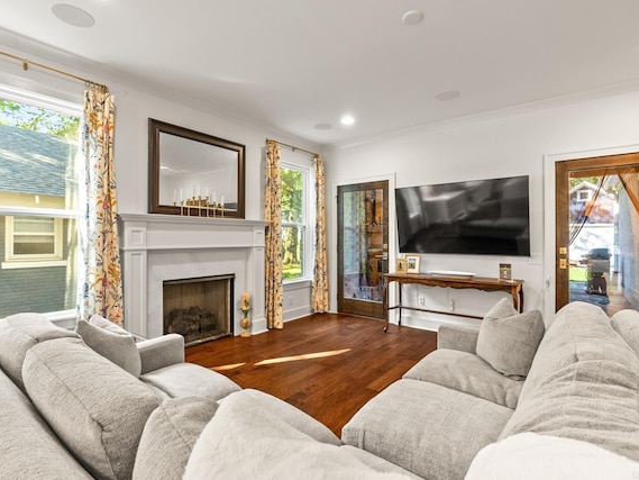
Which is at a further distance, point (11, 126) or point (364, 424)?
point (11, 126)

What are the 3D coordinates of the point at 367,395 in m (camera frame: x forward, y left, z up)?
(2.66, -0.38, -1.22)

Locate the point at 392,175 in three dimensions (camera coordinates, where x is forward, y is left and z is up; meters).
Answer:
(4.96, -1.07, 0.94)

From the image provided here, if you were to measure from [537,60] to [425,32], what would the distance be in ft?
3.81

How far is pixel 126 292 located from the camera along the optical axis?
3.22 meters

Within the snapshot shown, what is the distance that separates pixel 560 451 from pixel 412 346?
355 cm

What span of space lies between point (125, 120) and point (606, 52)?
4.30 m

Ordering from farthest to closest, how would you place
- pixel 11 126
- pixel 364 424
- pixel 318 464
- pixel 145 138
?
pixel 145 138 > pixel 11 126 > pixel 364 424 > pixel 318 464

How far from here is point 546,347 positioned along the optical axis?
4.78 ft

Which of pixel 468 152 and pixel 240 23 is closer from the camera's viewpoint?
pixel 240 23

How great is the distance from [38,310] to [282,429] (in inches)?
128

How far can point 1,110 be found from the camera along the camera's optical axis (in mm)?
2725

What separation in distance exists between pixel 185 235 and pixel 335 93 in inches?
87.7

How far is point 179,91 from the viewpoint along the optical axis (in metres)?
3.57

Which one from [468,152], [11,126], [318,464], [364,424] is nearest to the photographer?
[318,464]

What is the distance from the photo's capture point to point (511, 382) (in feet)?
5.98

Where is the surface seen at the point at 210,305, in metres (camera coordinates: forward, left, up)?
(4.19, 1.35, -0.81)

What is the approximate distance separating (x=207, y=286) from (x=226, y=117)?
2082 mm

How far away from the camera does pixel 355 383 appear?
2871 millimetres

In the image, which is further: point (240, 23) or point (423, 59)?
point (423, 59)

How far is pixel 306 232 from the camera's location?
5581 millimetres

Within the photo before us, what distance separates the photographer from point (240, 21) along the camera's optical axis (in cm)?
244

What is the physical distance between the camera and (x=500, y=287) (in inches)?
145
